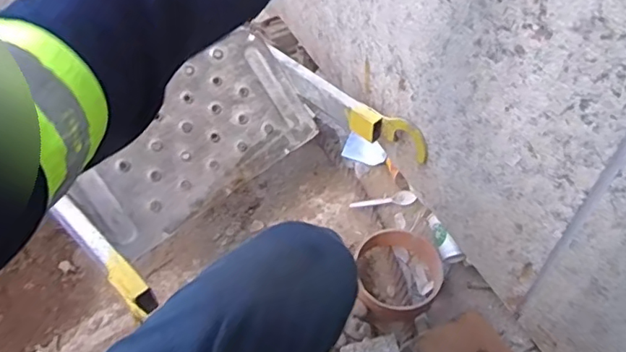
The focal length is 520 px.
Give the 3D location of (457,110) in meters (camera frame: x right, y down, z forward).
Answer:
(0.204, -0.092, 0.704)

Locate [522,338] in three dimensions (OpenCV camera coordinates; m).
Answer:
(0.367, 0.284, 0.884)

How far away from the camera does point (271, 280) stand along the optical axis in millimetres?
500

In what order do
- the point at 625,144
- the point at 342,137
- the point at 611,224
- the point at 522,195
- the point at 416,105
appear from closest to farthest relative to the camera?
the point at 625,144 → the point at 611,224 → the point at 522,195 → the point at 416,105 → the point at 342,137

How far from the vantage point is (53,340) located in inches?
38.27

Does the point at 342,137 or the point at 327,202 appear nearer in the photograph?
the point at 327,202

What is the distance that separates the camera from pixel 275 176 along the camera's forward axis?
3.775 feet

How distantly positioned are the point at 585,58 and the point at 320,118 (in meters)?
0.830

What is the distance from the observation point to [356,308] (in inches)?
36.33

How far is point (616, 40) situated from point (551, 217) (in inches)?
10.37

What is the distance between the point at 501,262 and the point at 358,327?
28.8 centimetres

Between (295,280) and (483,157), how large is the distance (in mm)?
345

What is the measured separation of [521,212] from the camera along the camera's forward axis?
0.669 metres

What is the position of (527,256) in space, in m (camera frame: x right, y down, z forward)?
(0.303, 0.114, 0.707)

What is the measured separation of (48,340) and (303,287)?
2.196ft

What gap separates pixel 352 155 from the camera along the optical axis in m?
1.179

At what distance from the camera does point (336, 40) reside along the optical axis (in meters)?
1.020

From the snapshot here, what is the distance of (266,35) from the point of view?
4.388ft

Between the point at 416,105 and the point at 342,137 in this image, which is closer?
the point at 416,105

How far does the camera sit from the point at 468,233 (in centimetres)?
85.4

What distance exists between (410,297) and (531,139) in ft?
1.538

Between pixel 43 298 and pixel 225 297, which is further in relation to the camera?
pixel 43 298

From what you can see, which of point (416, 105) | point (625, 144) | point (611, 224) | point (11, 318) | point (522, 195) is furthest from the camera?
point (11, 318)
